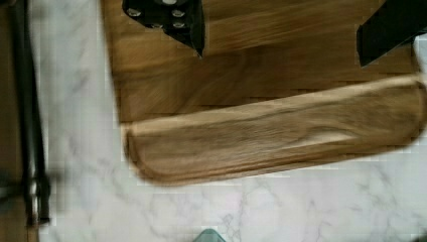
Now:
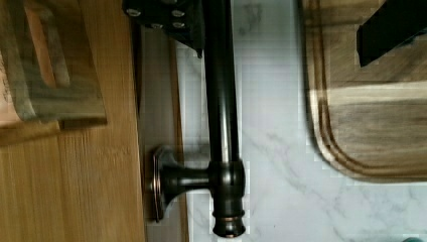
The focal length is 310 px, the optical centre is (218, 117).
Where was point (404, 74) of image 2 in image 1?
[184, 106]
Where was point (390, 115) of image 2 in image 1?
[176, 137]
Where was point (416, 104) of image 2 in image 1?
[192, 128]
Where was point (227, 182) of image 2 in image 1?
[33, 190]
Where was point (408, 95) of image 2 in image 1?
[187, 122]
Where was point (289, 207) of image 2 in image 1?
[117, 214]
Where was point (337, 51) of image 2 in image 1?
[138, 97]
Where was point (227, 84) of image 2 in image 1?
[33, 122]
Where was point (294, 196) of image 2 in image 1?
[120, 204]
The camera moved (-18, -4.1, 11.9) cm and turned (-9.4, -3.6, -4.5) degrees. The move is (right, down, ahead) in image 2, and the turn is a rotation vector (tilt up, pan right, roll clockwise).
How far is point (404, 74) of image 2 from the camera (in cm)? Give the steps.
In image 1: (184, 106)
Lens distortion: small
Corrected for the turn = (184, 106) rotated by (9.4, 3.6, 4.5) degrees = (206, 53)
Parallax in x = 206 − 404 = -198 px
Pixels from centre = 206 − 218 = -12 px
Depth = (focal length × move right − pixels from centre × move ahead) ÷ parallax = (310 × (-18) − (-12) × 11.9) ÷ (-198) = (-5580 − (-142.8)) ÷ (-198) = -5437.2 ÷ (-198) = 27.5 cm
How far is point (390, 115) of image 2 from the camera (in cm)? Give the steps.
In image 1: (176, 137)
Lens distortion: small
Corrected for the turn = (176, 137) rotated by (9.4, 3.6, 4.5) degrees = (196, 83)
Parallax in x = 196 − 390 = -194 px
Pixels from centre = 196 − 218 = -22 px
Depth = (focal length × move right − pixels from centre × move ahead) ÷ parallax = (310 × (-18) − (-22) × 11.9) ÷ (-194) = (-5580 − (-261.8)) ÷ (-194) = -5318.2 ÷ (-194) = 27.4 cm
